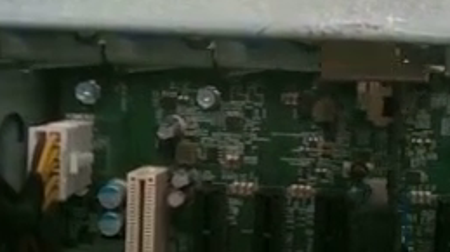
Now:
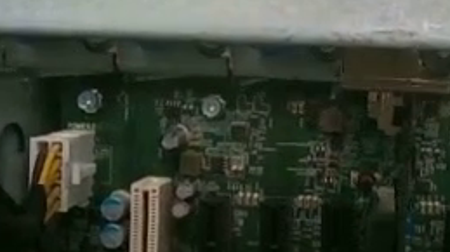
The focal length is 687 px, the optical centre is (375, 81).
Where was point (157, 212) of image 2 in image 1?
[153, 201]
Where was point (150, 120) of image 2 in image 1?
[146, 111]
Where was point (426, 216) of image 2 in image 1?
[417, 205]
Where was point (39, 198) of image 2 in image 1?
[36, 187]
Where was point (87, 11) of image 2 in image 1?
[70, 5]
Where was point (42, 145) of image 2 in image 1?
[40, 134]
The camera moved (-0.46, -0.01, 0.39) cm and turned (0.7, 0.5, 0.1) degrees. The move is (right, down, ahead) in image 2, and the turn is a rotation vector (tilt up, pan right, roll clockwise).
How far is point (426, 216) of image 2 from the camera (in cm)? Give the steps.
Same point in image 1: (417, 205)
Lens distortion: small
Without the rotation = (417, 205) rotated by (-0.7, -0.5, -0.1) degrees = (411, 214)
Disparity in x = 411 − 426 = -15 px
Pixels from centre = 411 − 375 = 36 px
Depth = (focal length × move right − pixels from centre × move ahead) / disparity = (687 × (-0.46) − 36 × 0.39) / (-15) = (-316.02 − 14.04) / (-15) = -330.06 / (-15) = 22.0 cm
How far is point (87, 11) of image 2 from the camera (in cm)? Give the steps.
Same point in image 1: (70, 5)
Lens distortion: small
Without the rotation = (70, 5) rotated by (-0.7, -0.5, -0.1) degrees = (63, 14)
Disparity in x = 63 − 87 = -24 px
Pixels from centre = 63 − 375 = -312 px
Depth = (focal length × move right − pixels from centre × move ahead) / disparity = (687 × (-0.46) − (-312) × 0.39) / (-24) = (-316.02 − (-121.68)) / (-24) = -194.34 / (-24) = 8.1 cm
